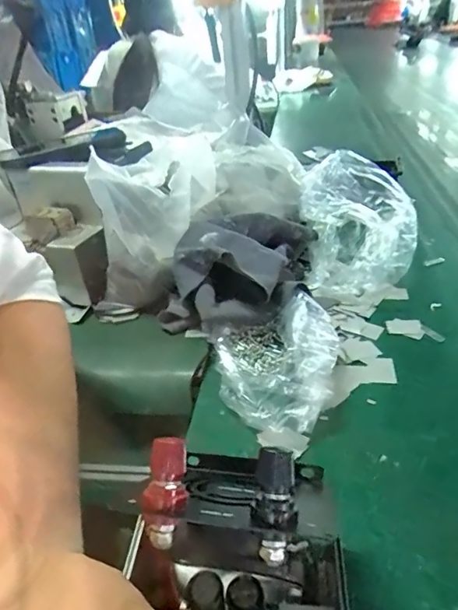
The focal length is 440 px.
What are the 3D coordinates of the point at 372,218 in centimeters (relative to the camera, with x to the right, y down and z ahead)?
(15.6, -9.4, 47.6)

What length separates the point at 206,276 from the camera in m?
0.44

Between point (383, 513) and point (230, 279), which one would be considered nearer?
point (383, 513)

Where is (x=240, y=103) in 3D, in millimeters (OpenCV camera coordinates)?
(19, -347, 752)

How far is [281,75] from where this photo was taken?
237.3cm

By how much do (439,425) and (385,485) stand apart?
0.07 metres

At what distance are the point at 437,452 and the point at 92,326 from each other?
35.4 cm

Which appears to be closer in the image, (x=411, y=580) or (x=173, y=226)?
(x=411, y=580)

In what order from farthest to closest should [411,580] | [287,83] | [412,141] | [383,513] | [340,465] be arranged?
[287,83]
[412,141]
[340,465]
[383,513]
[411,580]

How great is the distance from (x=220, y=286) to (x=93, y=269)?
159 millimetres

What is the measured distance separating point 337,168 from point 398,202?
0.373 feet

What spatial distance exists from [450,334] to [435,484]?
178mm

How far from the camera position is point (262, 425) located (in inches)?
13.20

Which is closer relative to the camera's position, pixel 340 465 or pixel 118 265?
pixel 340 465

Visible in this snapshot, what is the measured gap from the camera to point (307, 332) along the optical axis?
1.213 ft

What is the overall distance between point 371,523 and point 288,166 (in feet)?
1.78

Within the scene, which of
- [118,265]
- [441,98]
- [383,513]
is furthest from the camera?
[441,98]

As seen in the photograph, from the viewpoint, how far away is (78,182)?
0.49 meters

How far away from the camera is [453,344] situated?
412 millimetres

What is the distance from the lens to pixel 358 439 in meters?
0.33

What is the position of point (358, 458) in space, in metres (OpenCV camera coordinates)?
(0.094, 0.111, 0.317)

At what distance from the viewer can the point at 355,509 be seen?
0.28 metres

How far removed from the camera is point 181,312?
0.45 metres
